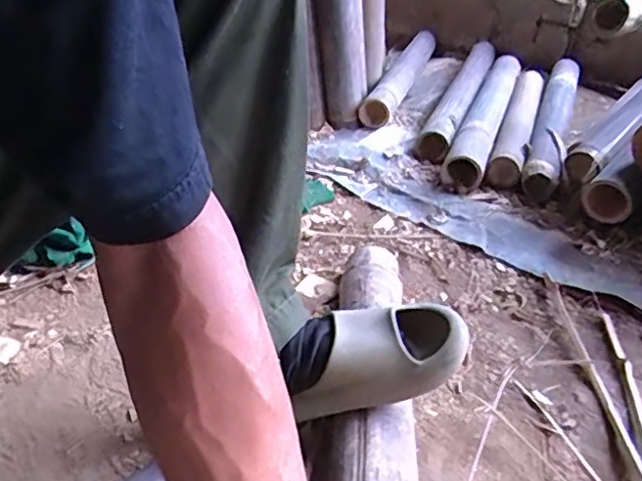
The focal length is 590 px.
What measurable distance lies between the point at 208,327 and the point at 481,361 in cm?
47.6

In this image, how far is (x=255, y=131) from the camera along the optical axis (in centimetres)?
42.5

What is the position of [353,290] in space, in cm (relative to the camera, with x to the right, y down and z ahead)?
(3.8, 5.9, 68.9)

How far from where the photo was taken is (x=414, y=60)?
1317 mm

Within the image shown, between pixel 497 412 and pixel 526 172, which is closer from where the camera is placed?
pixel 497 412

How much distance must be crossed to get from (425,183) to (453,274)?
0.223 metres

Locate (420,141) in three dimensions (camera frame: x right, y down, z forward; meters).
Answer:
(0.177, -0.177, 1.047)

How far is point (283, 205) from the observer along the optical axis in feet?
1.501

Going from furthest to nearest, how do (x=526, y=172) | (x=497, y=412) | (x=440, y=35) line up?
(x=440, y=35)
(x=526, y=172)
(x=497, y=412)

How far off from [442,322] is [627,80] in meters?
1.037

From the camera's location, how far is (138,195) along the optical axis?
0.837 feet

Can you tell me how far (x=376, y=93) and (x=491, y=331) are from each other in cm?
60.7

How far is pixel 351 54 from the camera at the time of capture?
1129 mm

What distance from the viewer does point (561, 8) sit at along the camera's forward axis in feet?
4.459

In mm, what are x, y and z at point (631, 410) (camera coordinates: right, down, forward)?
(309, 169, 586)

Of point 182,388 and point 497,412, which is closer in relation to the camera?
point 182,388

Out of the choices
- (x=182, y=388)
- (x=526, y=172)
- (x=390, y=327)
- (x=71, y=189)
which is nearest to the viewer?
(x=71, y=189)

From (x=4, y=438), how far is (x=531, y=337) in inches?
22.45

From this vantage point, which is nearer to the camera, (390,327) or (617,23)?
(390,327)

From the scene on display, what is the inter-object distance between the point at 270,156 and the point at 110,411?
328 millimetres

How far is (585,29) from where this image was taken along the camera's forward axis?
1.433 meters

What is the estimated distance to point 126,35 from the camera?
0.755ft

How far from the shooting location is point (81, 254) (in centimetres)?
72.8
